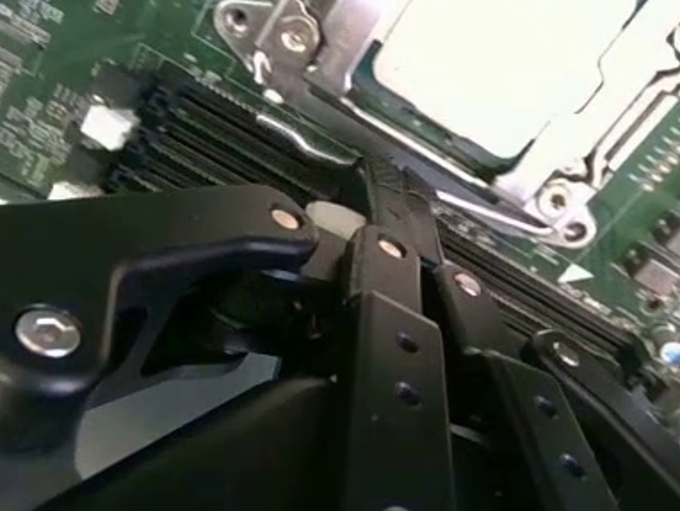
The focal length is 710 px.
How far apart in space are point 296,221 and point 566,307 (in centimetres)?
9.7

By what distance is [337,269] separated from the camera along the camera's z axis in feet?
0.379

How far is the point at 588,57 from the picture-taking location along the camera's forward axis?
0.476ft

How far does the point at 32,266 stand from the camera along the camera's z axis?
0.251 feet

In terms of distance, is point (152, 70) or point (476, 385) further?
point (152, 70)

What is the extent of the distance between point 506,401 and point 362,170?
7.3 centimetres

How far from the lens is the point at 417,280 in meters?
0.115

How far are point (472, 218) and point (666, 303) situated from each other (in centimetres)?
5.8

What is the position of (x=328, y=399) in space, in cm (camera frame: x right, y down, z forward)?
(-0.1, 1.7, 8.5)

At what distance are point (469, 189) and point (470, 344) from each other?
0.215 feet

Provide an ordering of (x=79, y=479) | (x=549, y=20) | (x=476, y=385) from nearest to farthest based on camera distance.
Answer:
(x=79, y=479) → (x=476, y=385) → (x=549, y=20)

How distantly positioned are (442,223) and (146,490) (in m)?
0.119

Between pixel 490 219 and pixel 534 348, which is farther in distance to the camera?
pixel 490 219

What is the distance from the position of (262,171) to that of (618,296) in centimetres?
9.6

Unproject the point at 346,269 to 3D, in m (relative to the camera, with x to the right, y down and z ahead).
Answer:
(0.001, 0.002, 0.113)

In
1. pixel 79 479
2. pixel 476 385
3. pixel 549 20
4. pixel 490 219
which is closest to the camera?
pixel 79 479

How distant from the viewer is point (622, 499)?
0.102 meters

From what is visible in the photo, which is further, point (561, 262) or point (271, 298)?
point (561, 262)

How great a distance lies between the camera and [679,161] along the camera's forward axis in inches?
6.42

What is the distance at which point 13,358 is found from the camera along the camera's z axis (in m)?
0.065

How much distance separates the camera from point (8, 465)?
0.067m

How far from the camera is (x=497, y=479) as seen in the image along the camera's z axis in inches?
3.42

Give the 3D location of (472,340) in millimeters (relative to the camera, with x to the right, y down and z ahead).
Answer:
(20, 13, 109)
